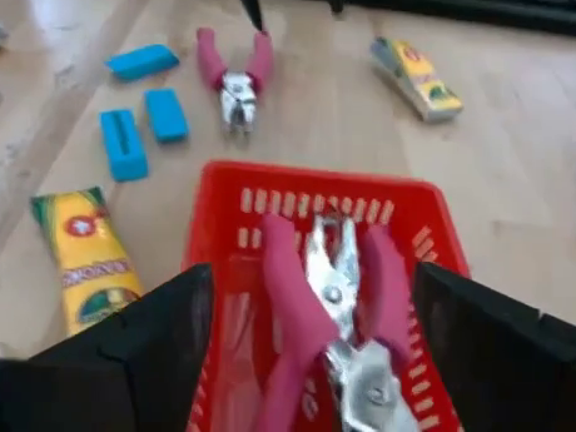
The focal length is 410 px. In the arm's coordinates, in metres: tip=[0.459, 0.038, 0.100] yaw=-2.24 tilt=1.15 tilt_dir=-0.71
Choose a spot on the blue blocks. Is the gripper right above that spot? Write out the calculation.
Blue blocks: at (168, 115)
Where the gripper would land: (288, 360)
Offset right in the picture ≈ -0.076 m
Offset up in the picture ≈ 0.178 m
Picture right, in the arm's axes = (cos(yaw), sin(yaw)) = (cos(-2.24), sin(-2.24)) = (-0.620, -0.784)
Picture up, in the arm's axes = (-sin(yaw), cos(yaw)) = (0.784, -0.620)
Move = offset right * picture right + offset up * picture up = -0.076 * (-0.620, -0.784) + 0.178 * (0.784, -0.620) = (0.187, -0.051) m
Goal = tip + move = (0.459, 0.038) + (0.187, -0.051) = (0.646, -0.013) m
Length of the move = sqrt(0.187^2 + (-0.051)^2) = 0.194 m
Lined up (within 0.02 m)? 0.194 >= 0.02, so no
